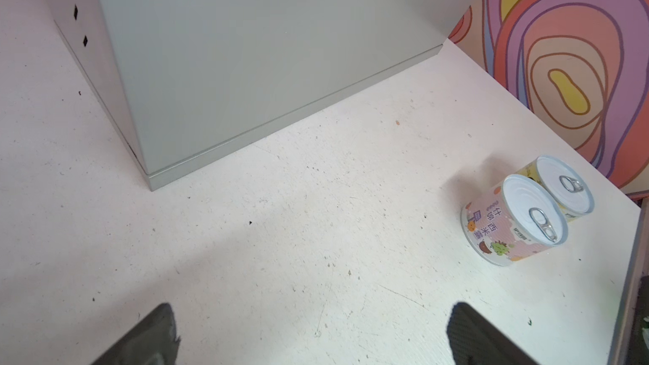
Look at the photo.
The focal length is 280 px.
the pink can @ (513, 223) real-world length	96 mm
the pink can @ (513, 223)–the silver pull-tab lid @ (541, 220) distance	37 mm
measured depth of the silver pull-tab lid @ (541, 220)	285 mm
